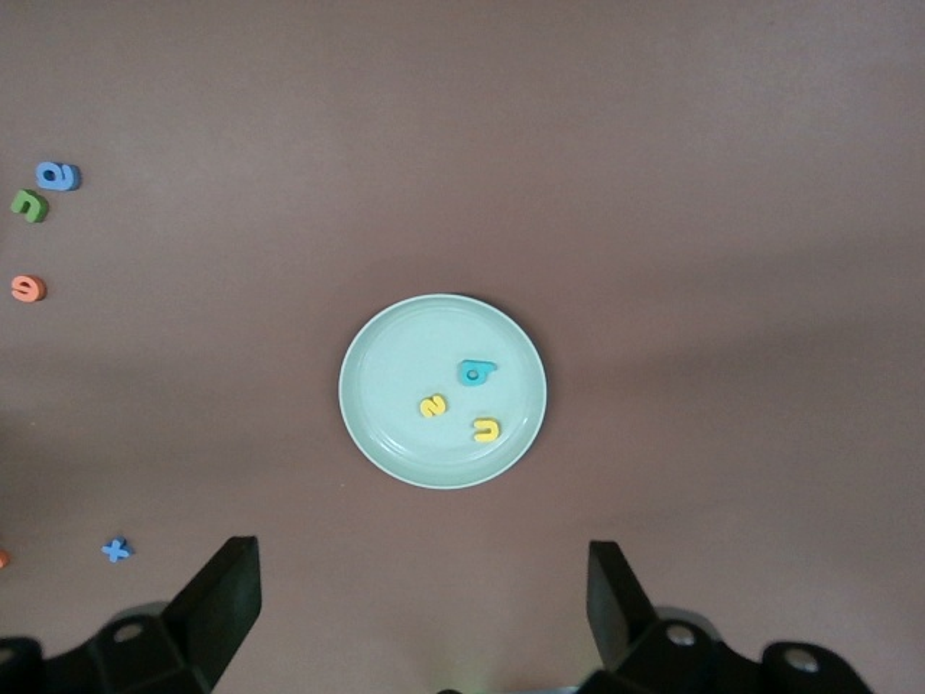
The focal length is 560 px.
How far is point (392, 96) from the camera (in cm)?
48.4
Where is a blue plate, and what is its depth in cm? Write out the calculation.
Pixel: (441, 369)
Edges: (340, 391), (545, 391)
Size in the image = 545 − 340 = 205 px
True size ≈ 19.7 cm
Depth = focal length × true size / size in the image = 560 × 19.7 / 205 = 53.8 cm
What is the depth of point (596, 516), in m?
0.595
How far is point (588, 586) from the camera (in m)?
0.146
